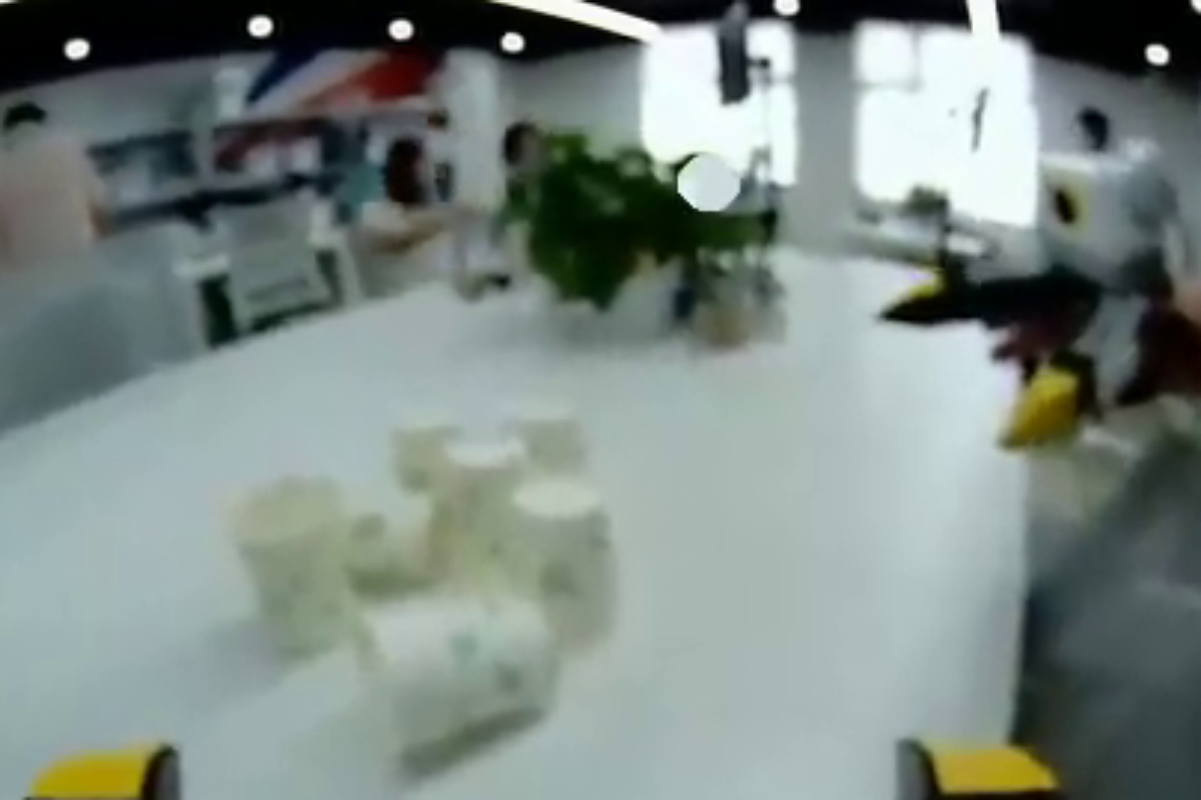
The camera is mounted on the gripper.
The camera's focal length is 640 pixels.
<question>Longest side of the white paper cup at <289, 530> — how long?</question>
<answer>About 9.9 centimetres</answer>
